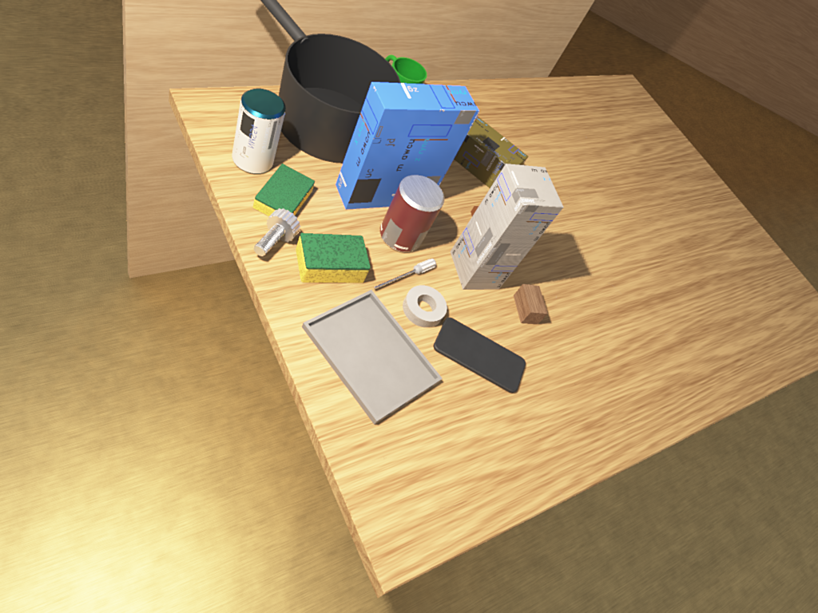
Operator: i need the depth for the phone at (480,354)
Robot: That's 0.95 metres.
Operator: How far would I have to move to get from the bolt at (278,231) to the box at (505,227) in a straight line?
Robot: Around 0.33 metres, point to point.
Operator: Distance of the can at (258,130) from the lens?
Robot: 0.93 metres, roughly.
